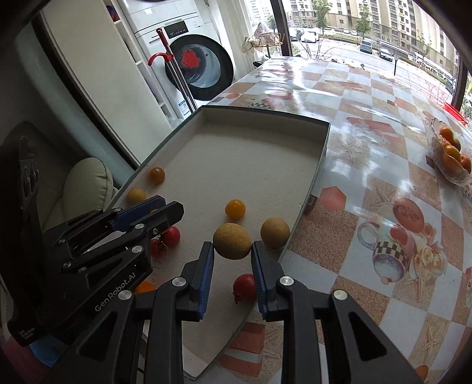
how wide would u say the dull yellow round fruit at 232,240 is
2.5 centimetres
How far back from the lens is the red tomato at 244,286?
Options: 12.8 centimetres | 6.4 centimetres | 4.5 centimetres | 9.0 centimetres
12.8 centimetres
Which one is more distant from the lens: the tray at 261,157 or the dull yellow round fruit at 232,240?
Options: the dull yellow round fruit | the tray
the tray
